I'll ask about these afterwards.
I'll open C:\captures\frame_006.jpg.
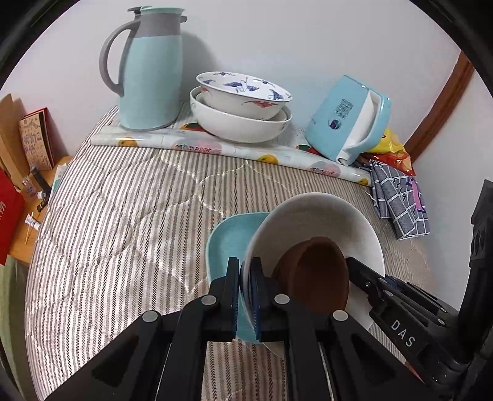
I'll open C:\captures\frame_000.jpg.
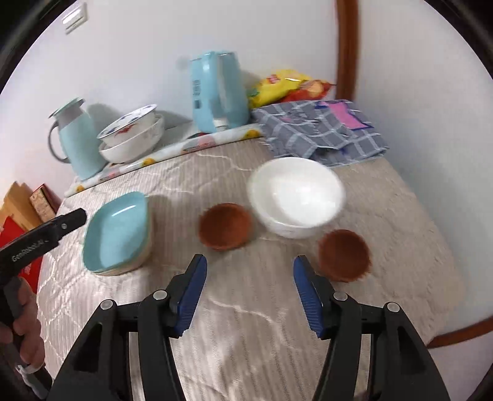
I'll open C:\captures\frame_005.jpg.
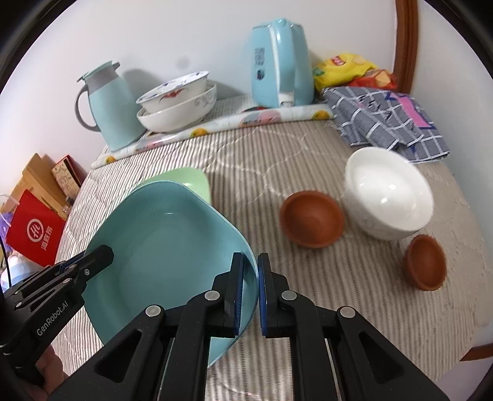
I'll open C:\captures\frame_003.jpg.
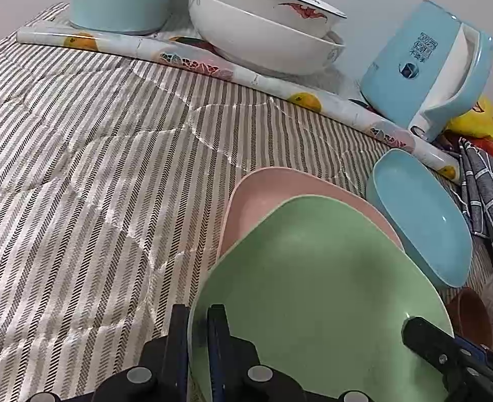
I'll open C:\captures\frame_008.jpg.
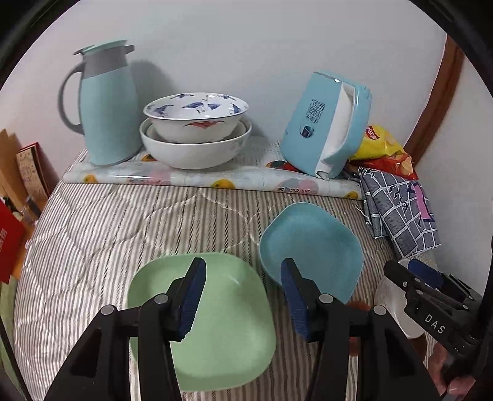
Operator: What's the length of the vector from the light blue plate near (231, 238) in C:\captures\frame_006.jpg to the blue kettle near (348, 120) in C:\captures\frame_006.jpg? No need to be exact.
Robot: 329 mm.
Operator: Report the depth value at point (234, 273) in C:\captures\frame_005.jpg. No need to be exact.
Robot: 94 mm.
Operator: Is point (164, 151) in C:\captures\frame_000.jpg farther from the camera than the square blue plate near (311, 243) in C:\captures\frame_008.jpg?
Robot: Yes.
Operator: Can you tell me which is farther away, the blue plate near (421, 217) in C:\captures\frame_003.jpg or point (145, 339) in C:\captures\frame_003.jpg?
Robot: The blue plate near (421, 217) in C:\captures\frame_003.jpg.
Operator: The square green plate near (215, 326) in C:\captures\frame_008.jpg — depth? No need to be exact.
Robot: 172 mm.
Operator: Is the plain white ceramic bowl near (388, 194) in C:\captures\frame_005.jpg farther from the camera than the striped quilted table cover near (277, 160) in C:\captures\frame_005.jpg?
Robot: No.
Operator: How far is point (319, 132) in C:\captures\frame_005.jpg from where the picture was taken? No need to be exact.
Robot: 319 mm.
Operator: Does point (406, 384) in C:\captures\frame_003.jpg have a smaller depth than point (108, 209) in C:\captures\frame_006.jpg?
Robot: Yes.
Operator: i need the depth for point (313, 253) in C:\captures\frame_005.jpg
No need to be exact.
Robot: 200 mm.
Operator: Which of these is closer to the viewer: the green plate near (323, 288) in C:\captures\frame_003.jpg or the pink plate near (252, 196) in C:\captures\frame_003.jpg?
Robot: The green plate.
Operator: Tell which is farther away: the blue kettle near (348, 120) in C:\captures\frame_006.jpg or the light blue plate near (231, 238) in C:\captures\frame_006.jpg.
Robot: The blue kettle.
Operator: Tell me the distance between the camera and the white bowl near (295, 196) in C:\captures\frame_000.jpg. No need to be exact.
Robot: 275 mm.
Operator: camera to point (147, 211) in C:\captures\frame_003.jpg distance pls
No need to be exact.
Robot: 185 mm.
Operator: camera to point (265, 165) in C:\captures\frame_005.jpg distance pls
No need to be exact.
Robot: 287 mm.
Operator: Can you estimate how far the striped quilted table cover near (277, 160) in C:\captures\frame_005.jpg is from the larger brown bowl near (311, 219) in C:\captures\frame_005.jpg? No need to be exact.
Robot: 119 mm.
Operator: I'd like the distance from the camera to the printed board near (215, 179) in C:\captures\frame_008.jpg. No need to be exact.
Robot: 286 mm.
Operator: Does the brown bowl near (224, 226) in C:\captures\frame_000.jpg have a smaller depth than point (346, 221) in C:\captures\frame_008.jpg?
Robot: Yes.
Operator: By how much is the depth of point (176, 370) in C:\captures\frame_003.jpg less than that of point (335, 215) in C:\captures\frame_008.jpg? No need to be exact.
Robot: 234 mm.
